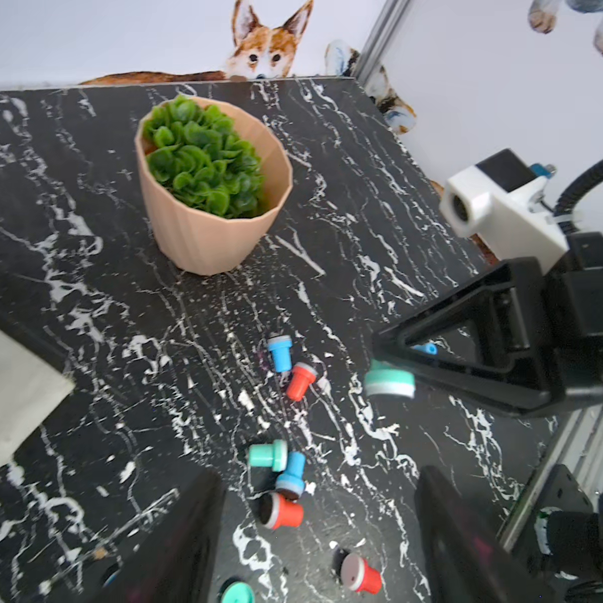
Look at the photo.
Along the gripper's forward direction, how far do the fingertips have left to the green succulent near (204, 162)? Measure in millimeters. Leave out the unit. 243
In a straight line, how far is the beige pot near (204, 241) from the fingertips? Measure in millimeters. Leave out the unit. 252
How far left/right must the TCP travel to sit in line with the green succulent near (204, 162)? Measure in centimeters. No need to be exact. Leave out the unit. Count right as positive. -10
